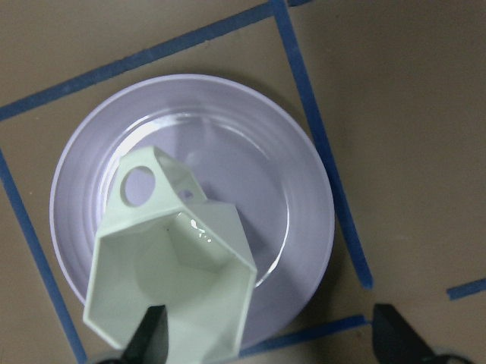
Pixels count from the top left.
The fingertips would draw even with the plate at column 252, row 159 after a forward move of 0.103m.
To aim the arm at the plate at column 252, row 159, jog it 0.007m left and 0.064m up.
